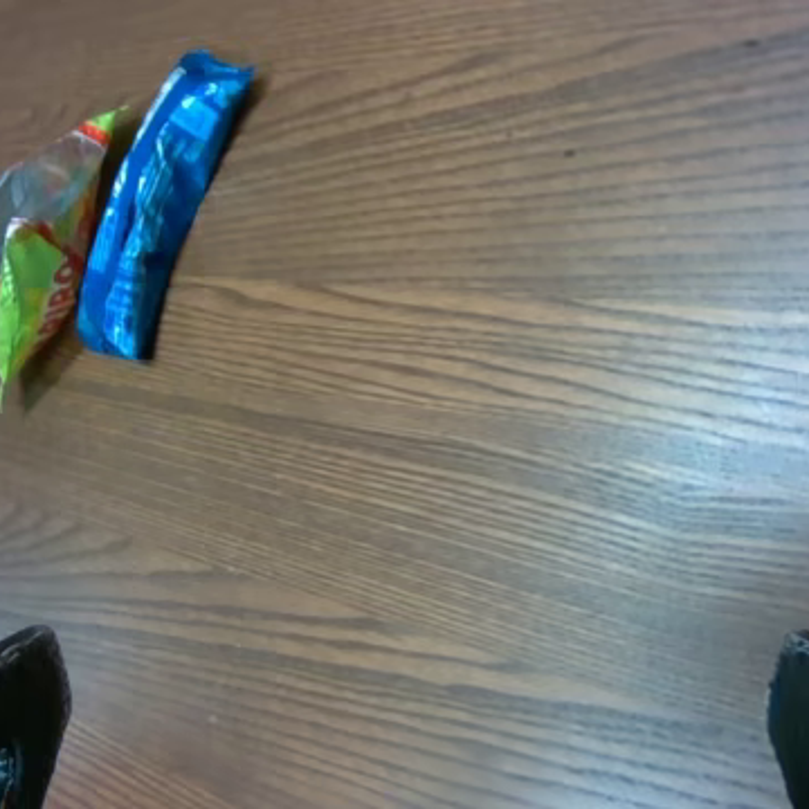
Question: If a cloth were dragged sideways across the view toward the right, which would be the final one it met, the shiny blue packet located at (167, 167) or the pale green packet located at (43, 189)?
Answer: The shiny blue packet.

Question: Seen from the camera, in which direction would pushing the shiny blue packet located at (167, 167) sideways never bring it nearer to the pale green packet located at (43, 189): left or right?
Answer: Right.

